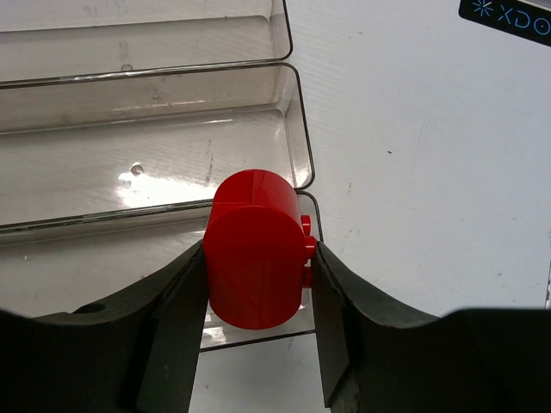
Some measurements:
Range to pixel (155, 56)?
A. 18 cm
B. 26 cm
B
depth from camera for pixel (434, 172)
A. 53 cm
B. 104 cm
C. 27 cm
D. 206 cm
C
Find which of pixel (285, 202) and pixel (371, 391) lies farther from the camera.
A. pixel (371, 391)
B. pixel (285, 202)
B
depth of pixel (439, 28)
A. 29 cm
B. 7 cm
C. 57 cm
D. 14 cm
A
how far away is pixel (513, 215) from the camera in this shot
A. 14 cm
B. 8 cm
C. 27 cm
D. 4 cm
C
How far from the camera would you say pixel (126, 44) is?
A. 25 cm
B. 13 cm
A
